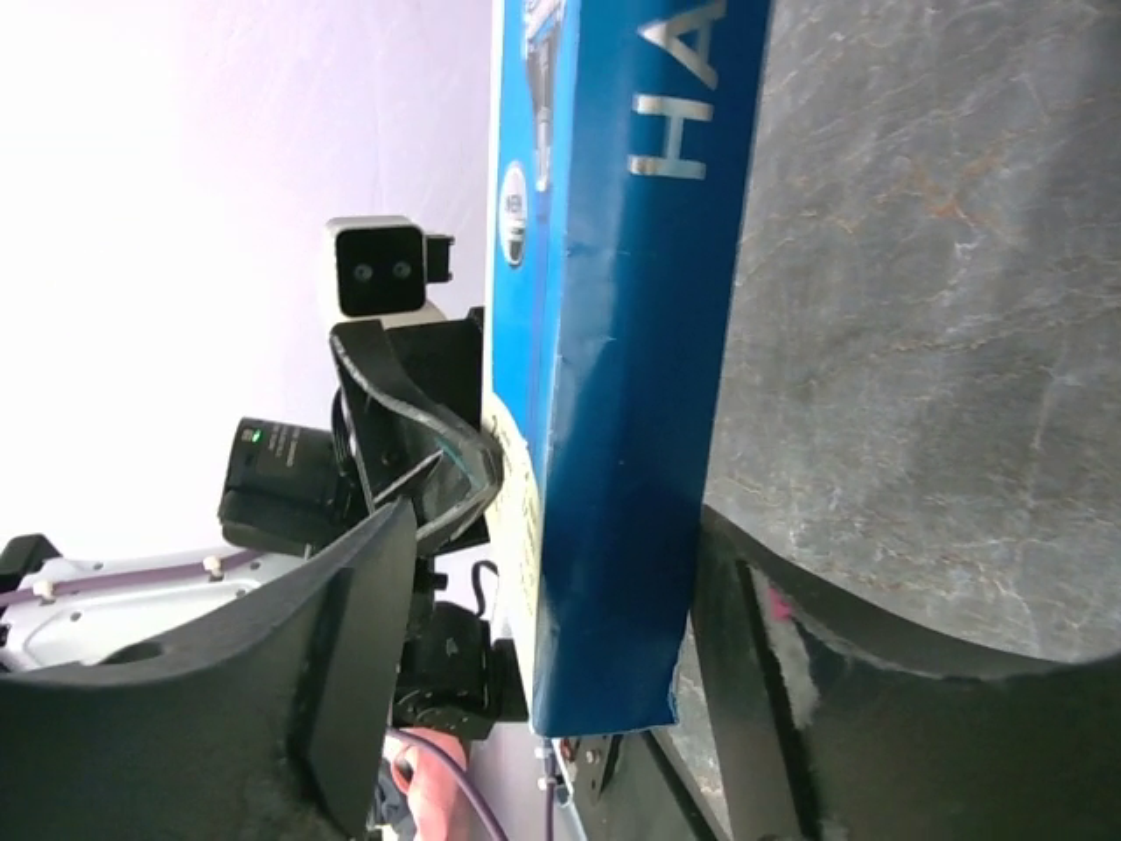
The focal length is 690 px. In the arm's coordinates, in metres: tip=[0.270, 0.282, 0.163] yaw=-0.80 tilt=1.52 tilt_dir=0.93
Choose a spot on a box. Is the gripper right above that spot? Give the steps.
Box: pixel (631, 351)
Where the gripper would land: (1059, 579)
Offset right in the picture ≈ 0.048 m (measured in the arm's xy plane; from this camera angle, the point appears left of the landing spot)
Offset up in the picture ≈ 0.011 m
Picture right, in the arm's axes = (cos(yaw), sin(yaw)) = (cos(-0.80), sin(-0.80)) = (0.697, -0.717)
Picture up, in the arm's axes = (-sin(yaw), cos(yaw)) = (0.717, 0.697)
Move = offset right × picture right + offset up × picture up = 0.048 × (0.697, -0.717) + 0.011 × (0.717, 0.697) = (0.041, -0.027) m
Goal = tip + move = (0.270, 0.282) + (0.041, -0.027) = (0.311, 0.255) m
Length of the move = √(0.041² + (-0.027)²) = 0.049 m
Lined up (within 0.02 m)? 0.049 ≥ 0.02, so no
